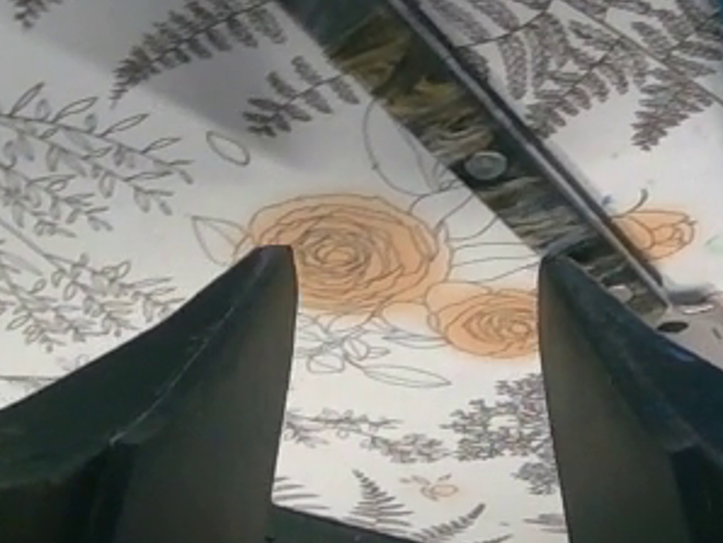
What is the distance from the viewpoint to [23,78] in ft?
0.48

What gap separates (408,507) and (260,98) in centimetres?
17.4

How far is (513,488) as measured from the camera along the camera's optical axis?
0.908 ft

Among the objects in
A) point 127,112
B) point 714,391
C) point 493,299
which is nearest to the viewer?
point 714,391

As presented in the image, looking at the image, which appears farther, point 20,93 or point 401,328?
point 401,328

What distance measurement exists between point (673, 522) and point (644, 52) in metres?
0.09

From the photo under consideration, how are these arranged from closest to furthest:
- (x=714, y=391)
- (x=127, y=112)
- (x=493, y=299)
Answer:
1. (x=714, y=391)
2. (x=127, y=112)
3. (x=493, y=299)

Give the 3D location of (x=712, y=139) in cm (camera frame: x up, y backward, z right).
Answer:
(2.2, -15.3, 5.8)

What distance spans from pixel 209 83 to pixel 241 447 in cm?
6.2

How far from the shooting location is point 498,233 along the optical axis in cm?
17.7

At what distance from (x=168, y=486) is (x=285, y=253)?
0.216ft

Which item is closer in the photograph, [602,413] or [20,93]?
[602,413]

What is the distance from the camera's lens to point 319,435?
250mm

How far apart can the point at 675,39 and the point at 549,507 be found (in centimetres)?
18.5

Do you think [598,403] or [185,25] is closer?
[598,403]

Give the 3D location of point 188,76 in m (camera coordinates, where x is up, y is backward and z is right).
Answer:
(0.030, -0.146, -0.027)

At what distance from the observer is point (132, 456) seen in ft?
0.24

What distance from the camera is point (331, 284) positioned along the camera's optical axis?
19.2 cm

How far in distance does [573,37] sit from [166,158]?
7.1 centimetres

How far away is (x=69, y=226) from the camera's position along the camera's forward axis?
179 millimetres

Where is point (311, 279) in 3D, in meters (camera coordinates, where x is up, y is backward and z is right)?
(-0.001, -0.191, -0.010)

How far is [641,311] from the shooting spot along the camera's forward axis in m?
0.19

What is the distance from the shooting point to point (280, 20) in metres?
0.14
